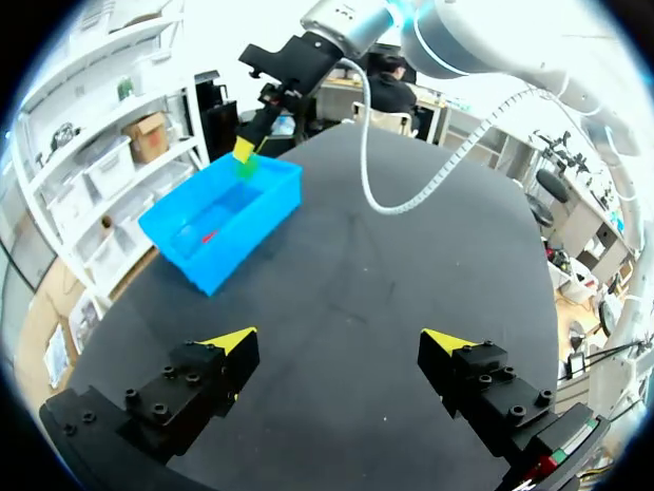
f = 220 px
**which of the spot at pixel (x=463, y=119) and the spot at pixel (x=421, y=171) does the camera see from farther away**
the spot at pixel (x=463, y=119)

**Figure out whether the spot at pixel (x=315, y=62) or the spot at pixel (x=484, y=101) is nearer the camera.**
the spot at pixel (x=315, y=62)

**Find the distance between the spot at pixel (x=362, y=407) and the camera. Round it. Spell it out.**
seventeen centimetres

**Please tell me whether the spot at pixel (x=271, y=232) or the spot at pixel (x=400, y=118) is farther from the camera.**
the spot at pixel (x=400, y=118)

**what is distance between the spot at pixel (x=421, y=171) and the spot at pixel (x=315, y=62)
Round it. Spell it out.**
forty centimetres

